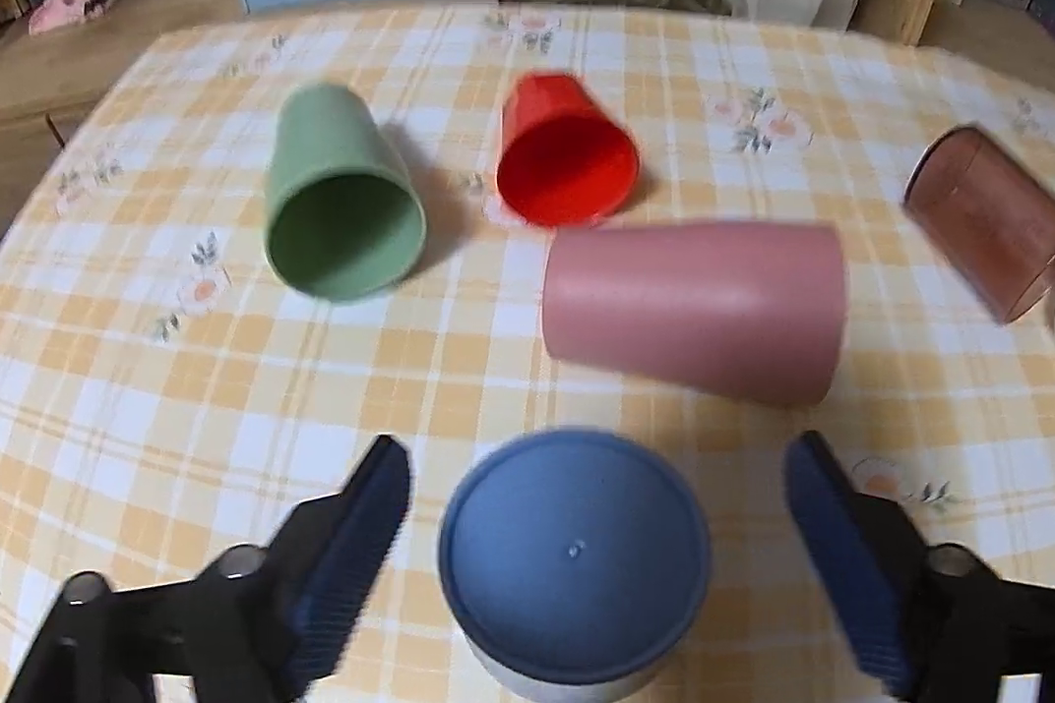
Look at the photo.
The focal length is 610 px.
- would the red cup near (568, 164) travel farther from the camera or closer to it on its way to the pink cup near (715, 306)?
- closer
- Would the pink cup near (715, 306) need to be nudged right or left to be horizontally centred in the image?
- left
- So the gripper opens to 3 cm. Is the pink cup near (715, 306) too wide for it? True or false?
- true
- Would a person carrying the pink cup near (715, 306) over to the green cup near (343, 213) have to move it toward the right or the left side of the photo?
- left
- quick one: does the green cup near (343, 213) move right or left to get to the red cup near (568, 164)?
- right
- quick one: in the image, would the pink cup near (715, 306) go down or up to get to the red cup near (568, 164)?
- up
